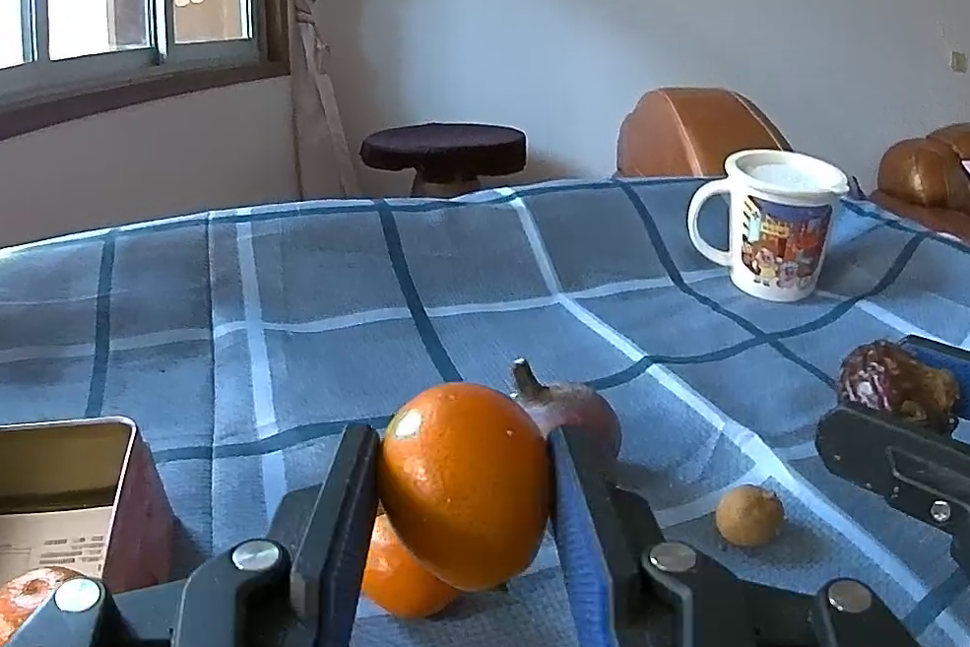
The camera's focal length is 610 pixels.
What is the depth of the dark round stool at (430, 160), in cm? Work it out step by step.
Physical span: about 58.2 cm
Edge pixels: (362, 160), (525, 160)
Span in the image = 525 - 362 = 163 px
Depth = focal length * physical span / span in the image = 610 * 58.2 / 163 = 217.8 cm
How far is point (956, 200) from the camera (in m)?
1.706
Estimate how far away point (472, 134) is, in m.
2.243
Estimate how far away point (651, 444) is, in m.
0.266
